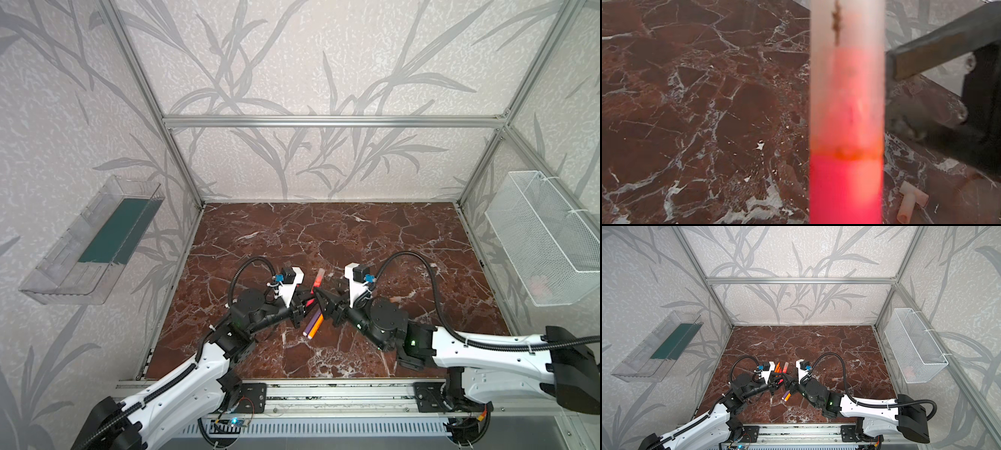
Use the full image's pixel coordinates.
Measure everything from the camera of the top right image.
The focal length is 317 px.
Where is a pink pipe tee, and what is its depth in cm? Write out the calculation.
Location: (906, 207)
Endpoints: (897, 221), (917, 188)
Span in the image = sqrt((917 - 897)^2 + (221 - 188)^2) = 39 px
True span: about 4.9 cm
Distance from the camera = focal length * true span / span in the image = 317 * 4.9 / 39 = 39.8 cm
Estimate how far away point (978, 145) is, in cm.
12.9
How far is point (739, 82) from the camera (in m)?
0.483
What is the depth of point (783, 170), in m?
0.382
